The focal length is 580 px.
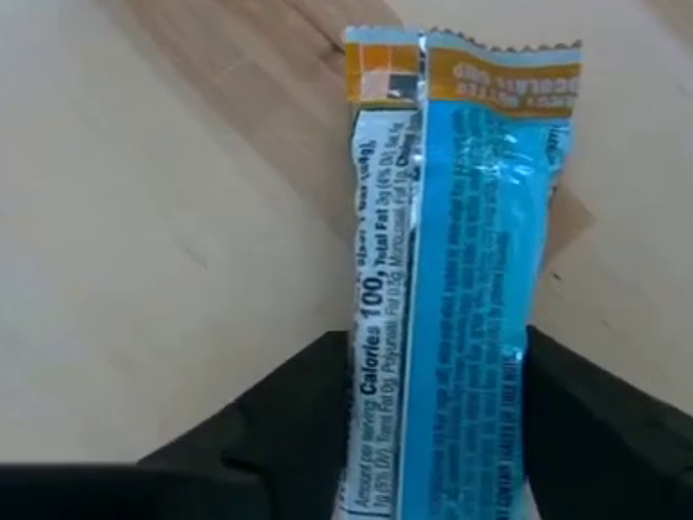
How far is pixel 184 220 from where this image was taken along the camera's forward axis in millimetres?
107

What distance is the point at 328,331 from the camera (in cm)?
10.2

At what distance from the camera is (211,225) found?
0.349 ft

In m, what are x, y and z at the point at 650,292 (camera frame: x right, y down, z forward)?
(0.050, 0.005, 0.093)

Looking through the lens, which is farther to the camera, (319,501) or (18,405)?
(18,405)

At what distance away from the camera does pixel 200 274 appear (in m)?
0.107

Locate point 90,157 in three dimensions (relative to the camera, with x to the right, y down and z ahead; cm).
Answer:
(-4.7, -1.9, 11.1)

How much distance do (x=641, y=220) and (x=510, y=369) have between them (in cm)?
3.3

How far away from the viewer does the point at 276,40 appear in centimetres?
10.4

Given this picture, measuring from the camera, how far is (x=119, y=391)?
0.363 ft

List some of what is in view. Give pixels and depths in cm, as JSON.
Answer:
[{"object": "blue granola bar", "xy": [458, 236], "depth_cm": 9.0}]

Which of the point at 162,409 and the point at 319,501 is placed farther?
the point at 162,409

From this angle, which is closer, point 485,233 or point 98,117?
point 485,233

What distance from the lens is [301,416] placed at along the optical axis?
72mm

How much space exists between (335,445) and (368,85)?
5.7 centimetres

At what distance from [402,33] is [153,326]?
0.223 ft

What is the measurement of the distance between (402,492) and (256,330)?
37 millimetres

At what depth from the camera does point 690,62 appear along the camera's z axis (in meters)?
0.091
